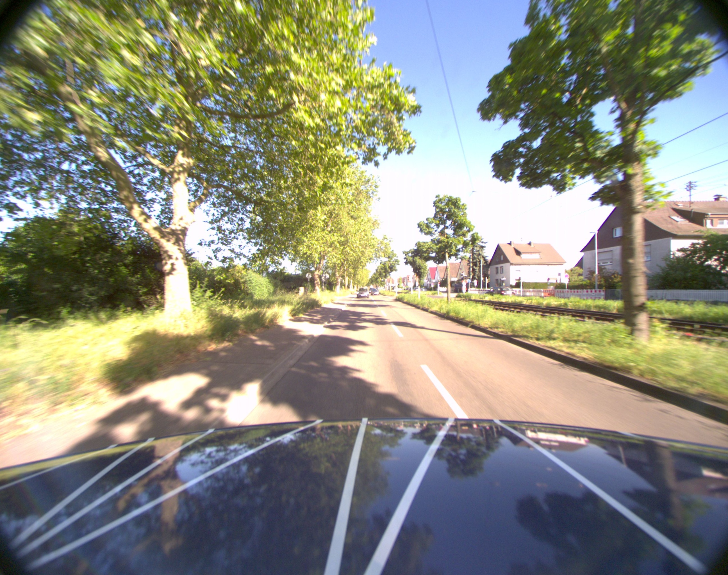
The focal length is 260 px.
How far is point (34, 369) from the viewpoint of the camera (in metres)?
3.68

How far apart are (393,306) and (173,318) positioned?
55.0 feet

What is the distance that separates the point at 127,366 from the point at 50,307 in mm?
8222

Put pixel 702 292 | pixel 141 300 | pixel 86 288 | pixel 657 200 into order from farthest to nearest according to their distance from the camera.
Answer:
pixel 702 292 > pixel 141 300 > pixel 86 288 > pixel 657 200

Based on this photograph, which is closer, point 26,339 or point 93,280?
point 26,339

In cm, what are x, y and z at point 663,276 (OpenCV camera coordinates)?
(2582, -124, 2213)

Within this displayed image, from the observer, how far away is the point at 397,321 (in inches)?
494

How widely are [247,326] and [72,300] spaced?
6.42 metres

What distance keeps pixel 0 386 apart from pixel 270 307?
963cm

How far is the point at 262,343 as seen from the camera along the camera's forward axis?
286 inches

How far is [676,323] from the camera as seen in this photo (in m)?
10.5

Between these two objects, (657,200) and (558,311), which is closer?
(657,200)

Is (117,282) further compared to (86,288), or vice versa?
(117,282)

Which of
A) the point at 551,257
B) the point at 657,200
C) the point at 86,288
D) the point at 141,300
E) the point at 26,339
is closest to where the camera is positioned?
the point at 657,200

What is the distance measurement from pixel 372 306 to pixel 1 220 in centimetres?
1910

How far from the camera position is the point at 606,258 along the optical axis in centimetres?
3236

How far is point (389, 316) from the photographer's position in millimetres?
14687

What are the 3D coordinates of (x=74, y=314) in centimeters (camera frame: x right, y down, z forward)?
(-1035, 84, 908)

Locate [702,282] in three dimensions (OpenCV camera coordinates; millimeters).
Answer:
(27399, -632, 20772)

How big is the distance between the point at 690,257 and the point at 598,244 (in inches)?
443

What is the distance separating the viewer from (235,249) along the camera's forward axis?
35.6 feet

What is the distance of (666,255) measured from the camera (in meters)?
25.8

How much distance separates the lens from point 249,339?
7.49 meters
